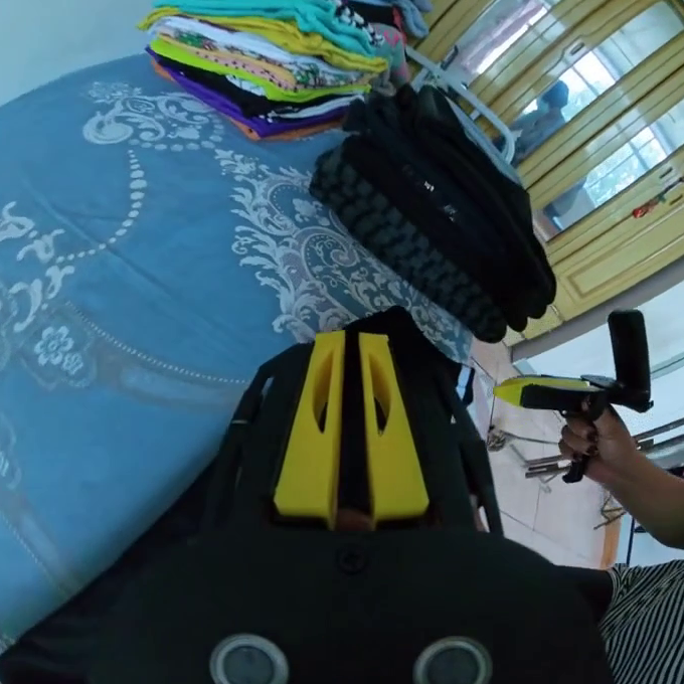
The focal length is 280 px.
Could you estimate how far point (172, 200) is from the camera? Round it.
The camera is 0.27 m from point (172, 200).
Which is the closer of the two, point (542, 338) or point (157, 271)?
It looks like point (157, 271) is nearer.
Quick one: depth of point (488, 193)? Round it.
It's about 0.28 m away.
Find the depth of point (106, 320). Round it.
Depth: 0.19 m.
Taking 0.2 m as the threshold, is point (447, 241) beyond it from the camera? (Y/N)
Y
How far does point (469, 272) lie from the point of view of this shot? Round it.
That's 0.34 m.
